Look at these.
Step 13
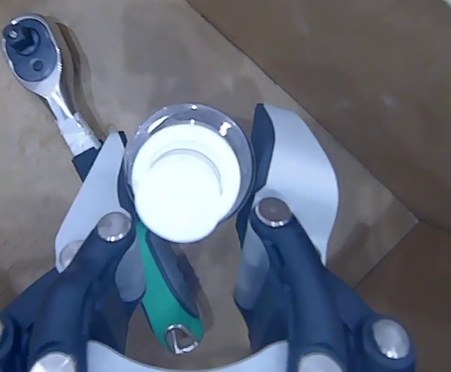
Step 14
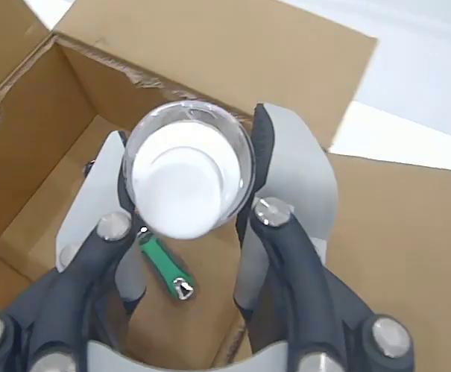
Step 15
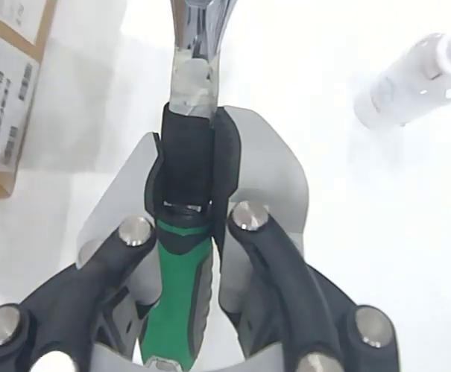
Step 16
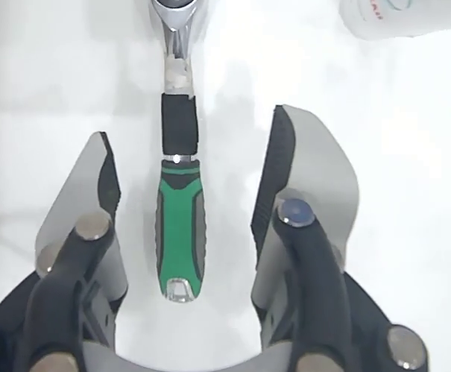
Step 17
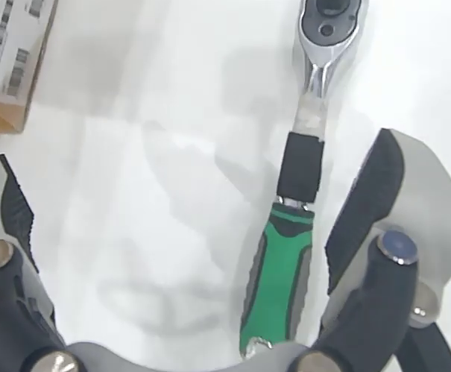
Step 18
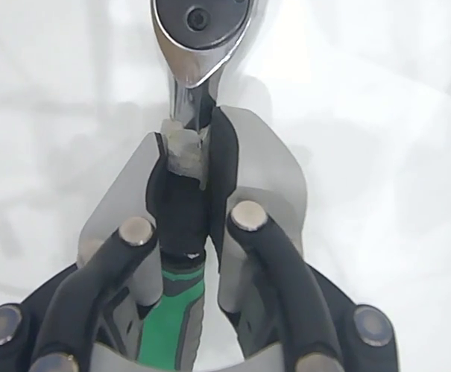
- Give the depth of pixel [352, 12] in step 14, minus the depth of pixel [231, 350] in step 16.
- 111.9 centimetres
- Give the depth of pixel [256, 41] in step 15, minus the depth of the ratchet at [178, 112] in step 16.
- 9.6 centimetres
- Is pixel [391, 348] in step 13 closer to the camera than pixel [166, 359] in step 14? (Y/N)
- Y
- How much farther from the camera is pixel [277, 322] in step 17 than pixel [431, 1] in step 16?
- 7.5 centimetres
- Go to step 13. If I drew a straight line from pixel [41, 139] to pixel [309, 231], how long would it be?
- About 17.4 centimetres
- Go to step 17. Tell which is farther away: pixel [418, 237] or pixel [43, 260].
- Pixel [43, 260]
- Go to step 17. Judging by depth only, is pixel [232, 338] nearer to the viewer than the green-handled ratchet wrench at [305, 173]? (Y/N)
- N
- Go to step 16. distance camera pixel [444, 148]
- About 21.7 centimetres
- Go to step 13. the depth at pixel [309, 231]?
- About 9.8 centimetres
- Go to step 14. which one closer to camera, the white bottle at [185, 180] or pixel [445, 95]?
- The white bottle at [185, 180]
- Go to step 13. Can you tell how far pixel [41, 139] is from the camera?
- About 20.7 centimetres
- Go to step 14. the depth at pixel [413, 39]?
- About 133.5 centimetres
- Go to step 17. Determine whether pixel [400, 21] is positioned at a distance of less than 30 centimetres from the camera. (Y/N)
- Y
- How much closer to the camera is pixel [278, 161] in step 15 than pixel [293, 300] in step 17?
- 9.1 centimetres
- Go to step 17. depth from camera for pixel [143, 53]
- About 22.0 centimetres
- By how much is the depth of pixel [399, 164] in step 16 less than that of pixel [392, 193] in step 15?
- 6.5 centimetres
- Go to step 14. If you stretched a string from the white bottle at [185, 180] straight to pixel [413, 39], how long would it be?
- About 155.1 centimetres
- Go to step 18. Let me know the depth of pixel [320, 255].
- About 16.3 centimetres
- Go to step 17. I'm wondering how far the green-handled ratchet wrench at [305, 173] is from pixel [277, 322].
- About 7.3 centimetres
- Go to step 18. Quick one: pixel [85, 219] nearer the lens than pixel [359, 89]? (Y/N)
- N
